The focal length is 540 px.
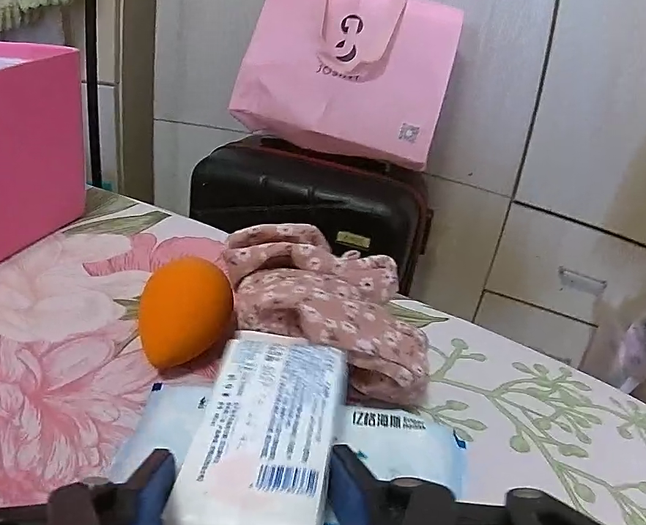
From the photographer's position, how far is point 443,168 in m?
0.933

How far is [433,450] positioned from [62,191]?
257mm

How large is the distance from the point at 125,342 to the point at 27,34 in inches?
44.36

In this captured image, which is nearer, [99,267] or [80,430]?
[80,430]

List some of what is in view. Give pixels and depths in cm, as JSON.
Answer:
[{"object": "floral scrunchie", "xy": [329, 310], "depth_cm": 19.4}, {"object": "black suitcase", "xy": [307, 208], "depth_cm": 78.6}, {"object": "orange sponge", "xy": [186, 321], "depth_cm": 21.4}, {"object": "white tissue pack", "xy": [263, 464], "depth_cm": 13.1}, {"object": "blue wipes pack", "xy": [395, 464], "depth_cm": 16.6}, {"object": "pink paper bag", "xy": [351, 69], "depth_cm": 77.9}]

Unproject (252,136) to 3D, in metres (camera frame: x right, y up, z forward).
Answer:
(-0.116, 0.217, 0.914)

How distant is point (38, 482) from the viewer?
0.526ft

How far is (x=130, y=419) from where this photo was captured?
0.641 feet

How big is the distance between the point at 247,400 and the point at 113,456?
2.52 inches

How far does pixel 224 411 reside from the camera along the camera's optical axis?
5.75 inches

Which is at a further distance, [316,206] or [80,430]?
[316,206]

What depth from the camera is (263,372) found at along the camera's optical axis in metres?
0.162

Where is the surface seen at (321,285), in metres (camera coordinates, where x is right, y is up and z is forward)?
(-0.001, -0.008, 0.205)

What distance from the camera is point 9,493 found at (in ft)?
0.503

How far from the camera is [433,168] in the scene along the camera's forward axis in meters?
0.941

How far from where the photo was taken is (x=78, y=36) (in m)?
1.115

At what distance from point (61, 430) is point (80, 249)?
0.138m

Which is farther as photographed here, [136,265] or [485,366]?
[136,265]
